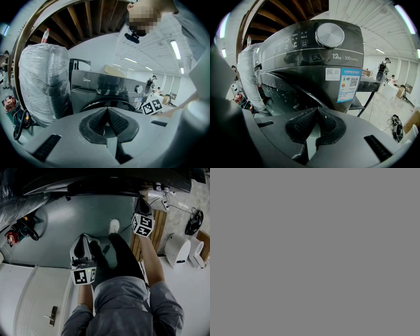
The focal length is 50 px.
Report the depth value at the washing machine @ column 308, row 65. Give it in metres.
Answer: ~0.120 meters
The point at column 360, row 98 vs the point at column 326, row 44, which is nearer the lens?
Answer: the point at column 326, row 44
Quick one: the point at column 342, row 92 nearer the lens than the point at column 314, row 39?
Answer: no
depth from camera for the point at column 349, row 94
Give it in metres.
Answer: ~0.140 meters
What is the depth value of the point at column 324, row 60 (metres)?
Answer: ~0.112 meters
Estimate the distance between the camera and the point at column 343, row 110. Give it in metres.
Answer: ~0.175 meters
